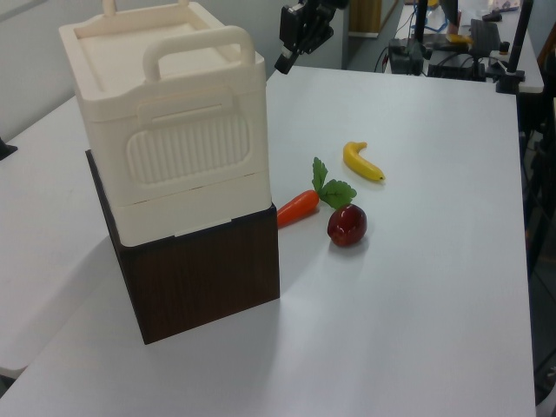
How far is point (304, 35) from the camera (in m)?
0.817
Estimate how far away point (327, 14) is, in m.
0.829
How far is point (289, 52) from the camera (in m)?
0.837
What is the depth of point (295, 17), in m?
0.776
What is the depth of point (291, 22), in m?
0.779
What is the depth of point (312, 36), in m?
0.833
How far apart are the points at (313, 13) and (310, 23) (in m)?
0.014
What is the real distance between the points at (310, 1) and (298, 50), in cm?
8.1
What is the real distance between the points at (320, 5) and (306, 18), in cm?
2.9
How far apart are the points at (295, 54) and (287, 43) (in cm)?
3.2
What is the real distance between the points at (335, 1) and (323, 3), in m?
0.018
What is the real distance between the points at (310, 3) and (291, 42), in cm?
6.2
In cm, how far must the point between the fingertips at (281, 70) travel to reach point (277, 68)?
0.8
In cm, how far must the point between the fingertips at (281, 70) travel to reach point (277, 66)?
0.9
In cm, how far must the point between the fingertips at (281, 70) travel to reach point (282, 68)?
1.4
